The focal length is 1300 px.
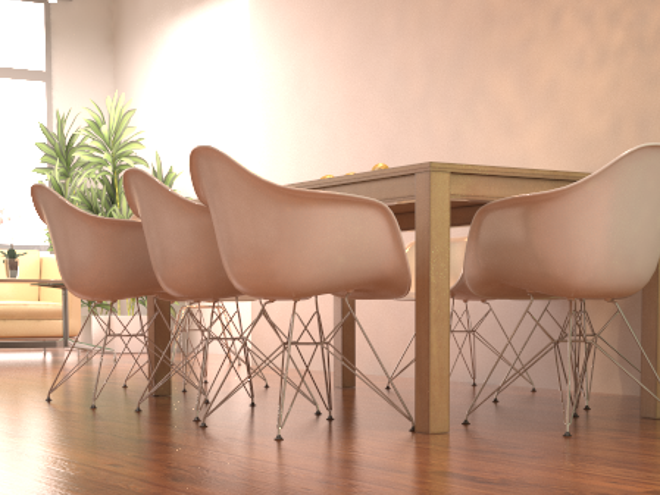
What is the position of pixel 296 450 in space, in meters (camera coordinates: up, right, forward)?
(-0.54, -0.09, 3.44)

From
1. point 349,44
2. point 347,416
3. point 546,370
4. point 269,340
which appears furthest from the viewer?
point 269,340

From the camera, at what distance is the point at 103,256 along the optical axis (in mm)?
4988

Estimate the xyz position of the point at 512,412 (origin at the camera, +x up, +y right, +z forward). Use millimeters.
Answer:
(-596, 662, 4670)

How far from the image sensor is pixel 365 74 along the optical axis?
7.37 metres

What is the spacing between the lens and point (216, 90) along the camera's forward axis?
10493 mm

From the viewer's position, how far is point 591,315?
18.9 ft

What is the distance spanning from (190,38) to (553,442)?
25.7ft

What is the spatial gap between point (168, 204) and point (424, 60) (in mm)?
2772

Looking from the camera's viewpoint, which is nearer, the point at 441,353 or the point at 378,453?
the point at 378,453

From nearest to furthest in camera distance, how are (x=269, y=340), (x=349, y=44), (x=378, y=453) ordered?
1. (x=378, y=453)
2. (x=349, y=44)
3. (x=269, y=340)

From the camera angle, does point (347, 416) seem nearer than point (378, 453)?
No

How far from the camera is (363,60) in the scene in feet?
24.2

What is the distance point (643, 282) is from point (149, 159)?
26.4 feet

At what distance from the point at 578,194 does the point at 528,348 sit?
235 centimetres

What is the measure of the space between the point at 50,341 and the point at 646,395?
5.52 m

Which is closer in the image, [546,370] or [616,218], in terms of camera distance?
[616,218]

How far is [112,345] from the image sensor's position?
10.5 m

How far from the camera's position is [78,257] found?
503 centimetres

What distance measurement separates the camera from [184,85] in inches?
433

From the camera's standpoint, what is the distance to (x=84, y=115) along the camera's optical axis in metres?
12.1

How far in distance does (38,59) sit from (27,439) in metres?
8.66

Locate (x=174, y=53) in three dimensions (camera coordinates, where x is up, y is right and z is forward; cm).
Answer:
(161, -130, 1118)
